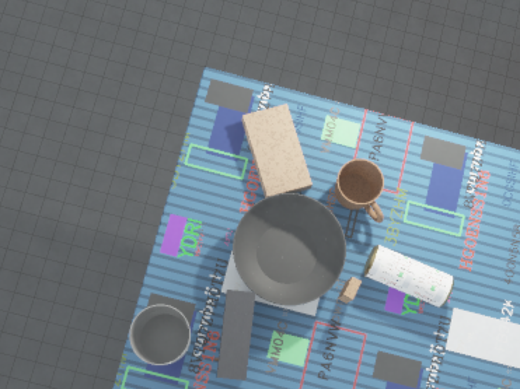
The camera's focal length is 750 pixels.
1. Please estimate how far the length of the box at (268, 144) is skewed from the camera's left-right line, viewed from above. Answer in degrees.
74 degrees.
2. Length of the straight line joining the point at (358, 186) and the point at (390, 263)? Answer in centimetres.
14.8cm.
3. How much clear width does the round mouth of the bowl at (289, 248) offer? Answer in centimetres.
17.2cm.
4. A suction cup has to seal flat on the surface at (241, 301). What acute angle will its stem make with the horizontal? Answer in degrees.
90 degrees.
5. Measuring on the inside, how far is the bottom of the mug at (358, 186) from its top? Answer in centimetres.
6.0cm.
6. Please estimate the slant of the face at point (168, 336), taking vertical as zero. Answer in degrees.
90 degrees.
